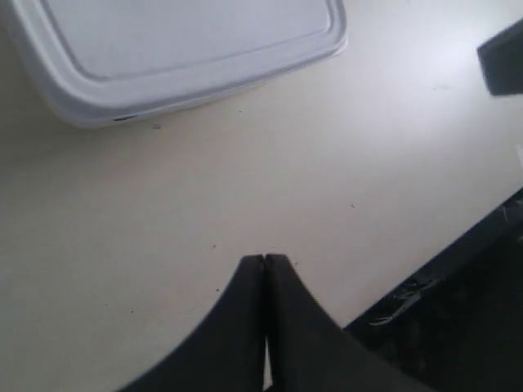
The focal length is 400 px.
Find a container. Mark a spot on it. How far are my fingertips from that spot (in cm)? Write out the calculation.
Where the fingertips would meet: pixel (265, 285), depth ≈ 12.0 cm
Container: pixel (188, 49), depth ≈ 20.5 cm
Ahead = object depth − fingertip depth = 20.5 − 12.0 = 8.5 cm
Right of the fingertips ≈ -3.8 cm
Down from the fingertips ≈ -9.7 cm
Total distance = √(ahead² + right² + down²) = √(8.5² + (-3.8)² + (-9.7)²) = 13.4 cm
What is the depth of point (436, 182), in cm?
38.0
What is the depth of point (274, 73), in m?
0.228
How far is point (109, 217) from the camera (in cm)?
23.4
